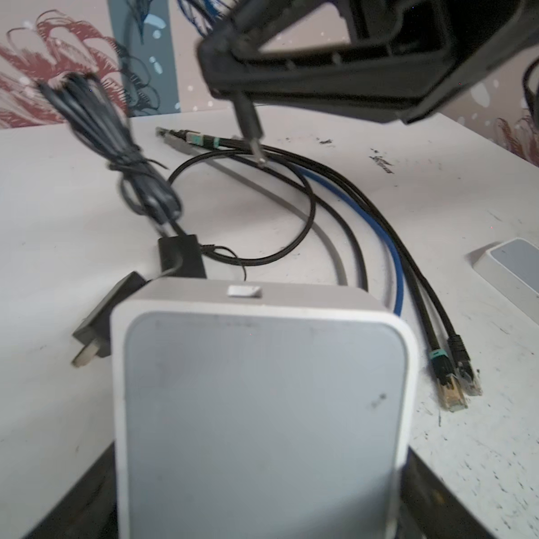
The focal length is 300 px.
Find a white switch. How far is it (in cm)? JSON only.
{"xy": [258, 401], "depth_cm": 6.8}
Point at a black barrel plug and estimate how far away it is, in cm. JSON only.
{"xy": [250, 124], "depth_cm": 11.2}
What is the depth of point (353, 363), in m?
0.068
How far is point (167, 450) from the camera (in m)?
0.068
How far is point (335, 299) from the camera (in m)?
0.075
